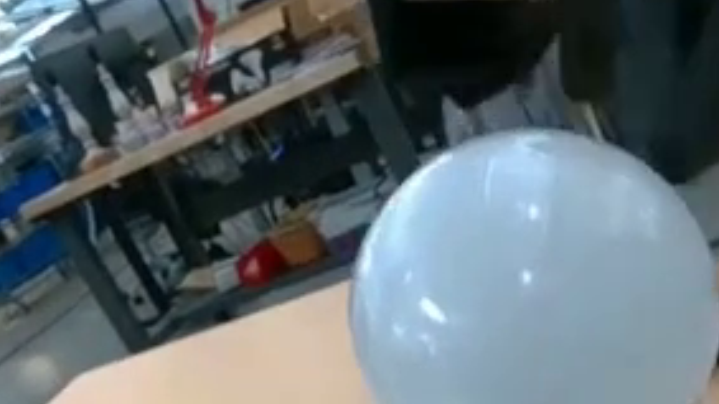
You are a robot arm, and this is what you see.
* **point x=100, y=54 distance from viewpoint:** 281.6 centimeters
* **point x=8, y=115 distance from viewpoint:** 570.8 centimeters
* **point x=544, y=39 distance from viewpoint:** 23.7 centimeters
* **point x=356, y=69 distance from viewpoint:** 225.3 centimeters
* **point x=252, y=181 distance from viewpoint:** 299.3 centimeters
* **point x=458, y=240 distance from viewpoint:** 12.6 centimeters
